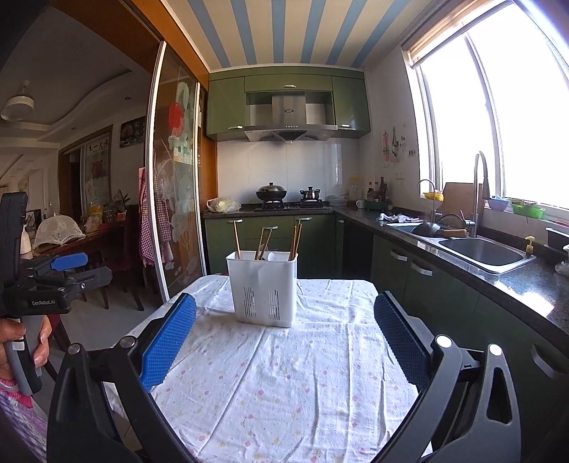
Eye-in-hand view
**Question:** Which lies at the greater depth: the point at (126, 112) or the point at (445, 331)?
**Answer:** the point at (126, 112)

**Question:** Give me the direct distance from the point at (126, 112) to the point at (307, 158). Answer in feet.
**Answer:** approximately 9.0 feet

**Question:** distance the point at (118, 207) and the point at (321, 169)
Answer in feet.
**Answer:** approximately 8.6 feet

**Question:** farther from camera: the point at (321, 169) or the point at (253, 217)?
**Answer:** the point at (321, 169)

